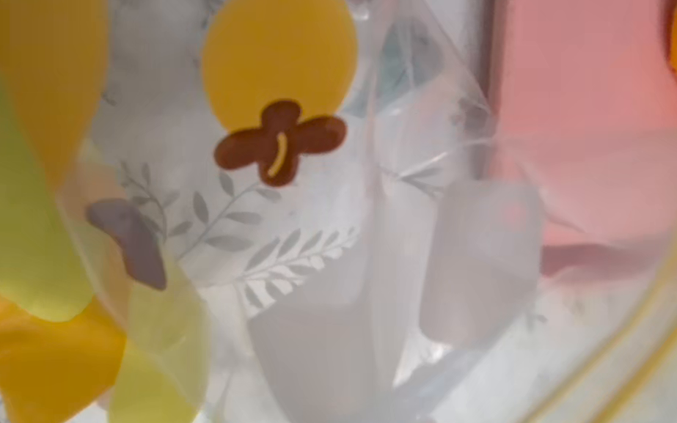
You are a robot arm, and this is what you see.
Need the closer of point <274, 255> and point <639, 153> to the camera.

Point <274, 255>.

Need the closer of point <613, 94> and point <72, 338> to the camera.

Point <72, 338>.

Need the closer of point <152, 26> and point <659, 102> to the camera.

Point <152, 26>.

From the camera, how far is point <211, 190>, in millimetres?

134 millimetres.

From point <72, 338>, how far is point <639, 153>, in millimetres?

180 millimetres.

